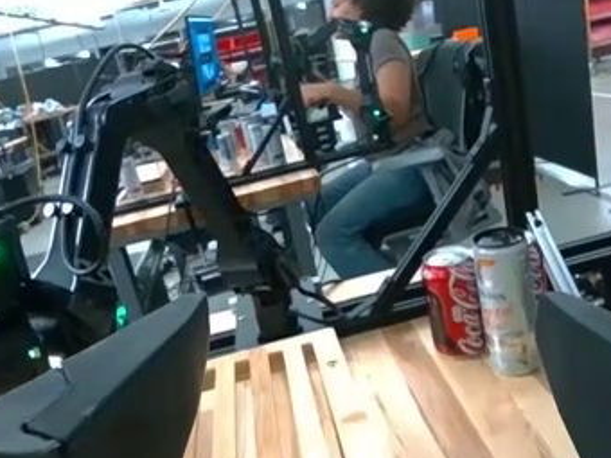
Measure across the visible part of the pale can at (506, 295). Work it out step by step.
Physical span ≈ 16.4 cm
Opposite edges: (500, 227), (513, 373)
Span in pixels = sqrt((513 - 500)^2 + (373 - 227)^2) = 147 px
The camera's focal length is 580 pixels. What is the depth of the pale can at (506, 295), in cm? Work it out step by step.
Depth = focal length * physical span / span in pixels = 580 * 16.4 / 147 = 64.7 cm
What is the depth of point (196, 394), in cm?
10.0
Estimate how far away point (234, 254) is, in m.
0.741
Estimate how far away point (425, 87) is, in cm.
192.7
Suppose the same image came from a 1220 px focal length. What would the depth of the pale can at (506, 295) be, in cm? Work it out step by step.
Depth = focal length * physical span / span in pixels = 1220 * 16.4 / 147 = 136.1 cm
